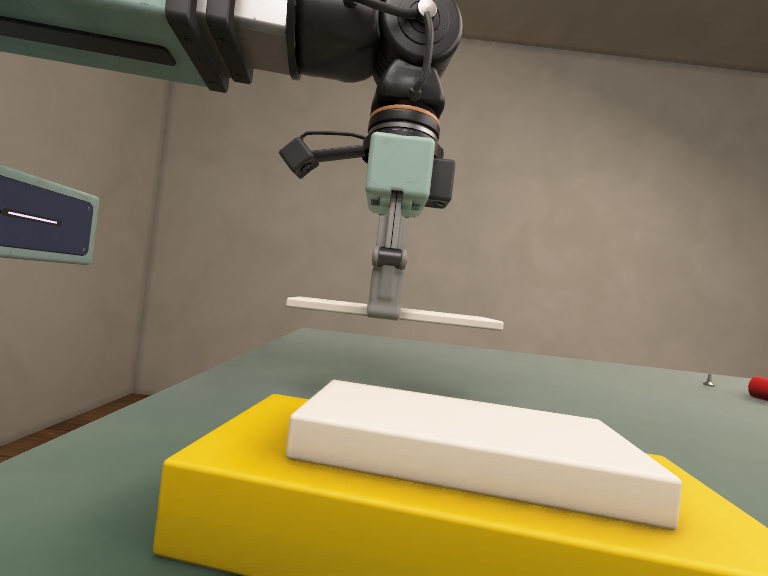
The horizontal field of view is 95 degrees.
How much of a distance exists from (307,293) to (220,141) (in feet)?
3.976

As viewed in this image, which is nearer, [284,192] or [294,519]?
[294,519]

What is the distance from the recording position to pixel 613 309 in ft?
7.965

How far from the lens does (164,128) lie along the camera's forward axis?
7.971 feet

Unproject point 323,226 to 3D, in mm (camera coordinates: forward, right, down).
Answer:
(2426, -418, -425)

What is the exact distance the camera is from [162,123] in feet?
7.892

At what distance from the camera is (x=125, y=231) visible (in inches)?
85.84

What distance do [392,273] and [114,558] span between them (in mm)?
208

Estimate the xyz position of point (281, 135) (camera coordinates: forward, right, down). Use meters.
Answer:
(2.432, -0.709, -1.055)

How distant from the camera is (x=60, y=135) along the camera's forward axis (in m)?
1.693

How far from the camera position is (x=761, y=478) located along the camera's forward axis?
0.841 feet

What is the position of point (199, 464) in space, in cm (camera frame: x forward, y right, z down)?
(12.7, -6.6, 6.4)

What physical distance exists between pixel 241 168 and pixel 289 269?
2.539 ft

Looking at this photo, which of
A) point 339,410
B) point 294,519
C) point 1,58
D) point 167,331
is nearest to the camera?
point 294,519

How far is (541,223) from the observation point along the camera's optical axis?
2.432 m

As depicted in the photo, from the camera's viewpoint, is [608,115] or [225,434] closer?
[225,434]

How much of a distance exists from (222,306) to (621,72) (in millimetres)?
3207

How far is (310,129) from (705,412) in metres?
2.525

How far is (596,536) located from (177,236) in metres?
2.784

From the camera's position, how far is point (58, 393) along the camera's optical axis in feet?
6.042

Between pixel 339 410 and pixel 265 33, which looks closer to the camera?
pixel 339 410

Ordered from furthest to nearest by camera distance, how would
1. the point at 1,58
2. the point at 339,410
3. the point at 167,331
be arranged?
1. the point at 167,331
2. the point at 1,58
3. the point at 339,410

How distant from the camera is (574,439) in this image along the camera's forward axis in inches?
5.66
